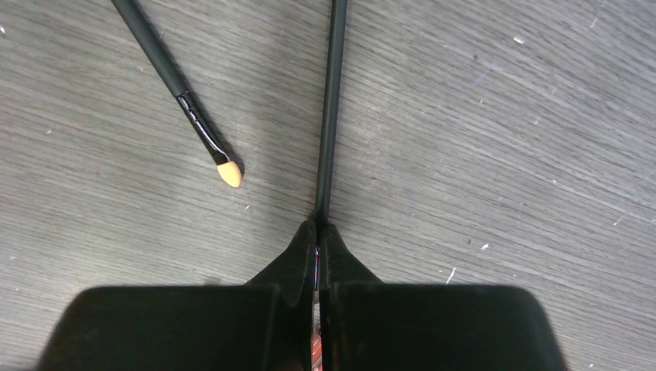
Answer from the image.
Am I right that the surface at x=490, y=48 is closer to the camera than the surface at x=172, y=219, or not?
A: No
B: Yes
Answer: B
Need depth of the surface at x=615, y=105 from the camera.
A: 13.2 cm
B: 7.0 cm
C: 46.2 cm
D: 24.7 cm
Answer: A
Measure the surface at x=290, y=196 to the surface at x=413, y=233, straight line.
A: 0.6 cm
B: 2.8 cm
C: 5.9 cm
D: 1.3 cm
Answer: C
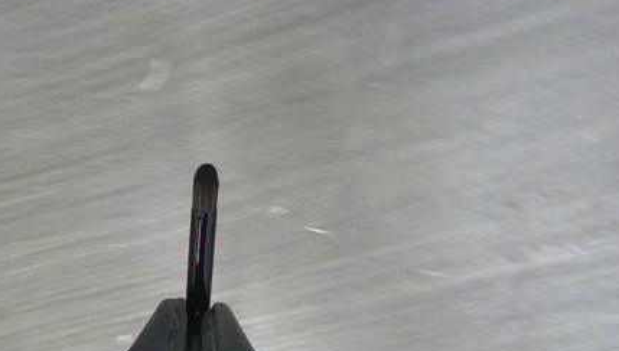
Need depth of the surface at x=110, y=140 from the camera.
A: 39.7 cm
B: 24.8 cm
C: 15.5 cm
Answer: B
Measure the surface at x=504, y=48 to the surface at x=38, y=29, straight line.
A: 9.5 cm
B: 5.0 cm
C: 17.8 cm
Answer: C
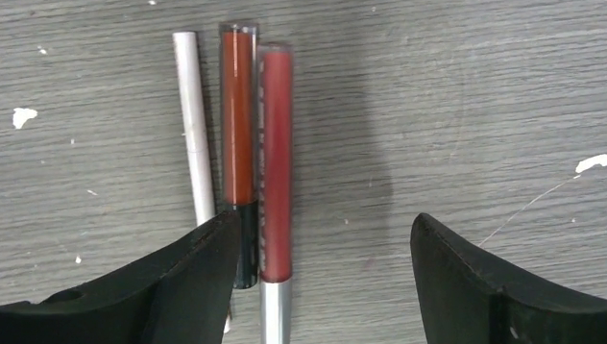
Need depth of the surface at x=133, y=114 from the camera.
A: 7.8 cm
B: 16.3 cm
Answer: B
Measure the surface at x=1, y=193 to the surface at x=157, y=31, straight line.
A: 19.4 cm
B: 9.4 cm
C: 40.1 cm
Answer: B
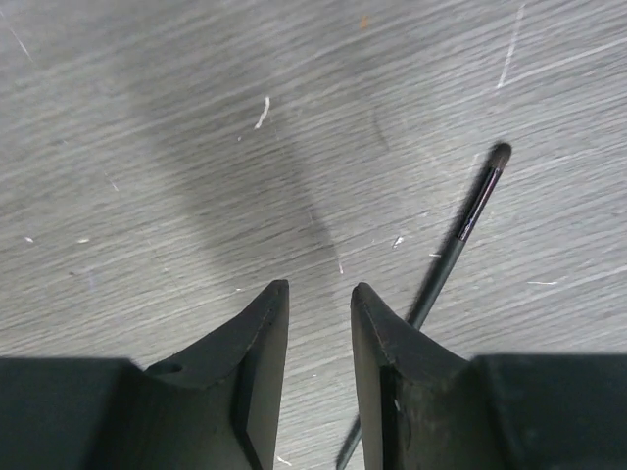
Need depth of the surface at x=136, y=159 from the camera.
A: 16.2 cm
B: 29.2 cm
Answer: A
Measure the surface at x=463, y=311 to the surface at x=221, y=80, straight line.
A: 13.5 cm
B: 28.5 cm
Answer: A
